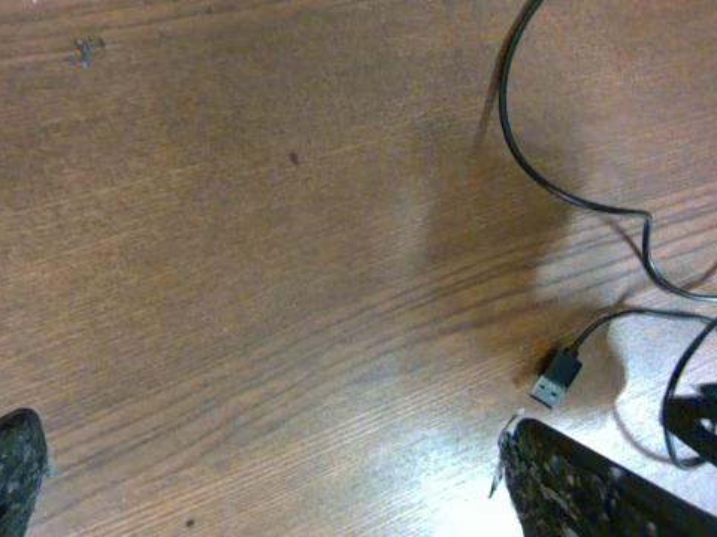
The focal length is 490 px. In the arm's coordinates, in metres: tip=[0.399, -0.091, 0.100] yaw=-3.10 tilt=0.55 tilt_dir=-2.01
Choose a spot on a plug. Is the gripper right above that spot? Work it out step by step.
Plug: pixel (556, 379)
Going straight down, the gripper lands at: (212, 356)
Gap right in the picture ≈ 0.170 m
Gap up in the picture ≈ -0.017 m
Picture right, in the arm's axes = (cos(yaw), sin(yaw)) = (cos(-3.10), sin(-3.10)) = (-0.999, -0.042)
Picture up, in the arm's axes = (-sin(yaw), cos(yaw)) = (0.042, -0.999)
Move = gap right × picture right + gap up × picture up = 0.170 × (-0.999, -0.042) + (-0.017) × (0.042, -0.999) = (-0.171, 0.010) m
Target = tip + move = (0.399, -0.091) + (-0.171, 0.010) = (0.228, -0.081) m
Length of the move = √((-0.171)² + 0.010²) = 0.171 m
Lined up (within 0.02 m)? 0.171 ≥ 0.02, so no
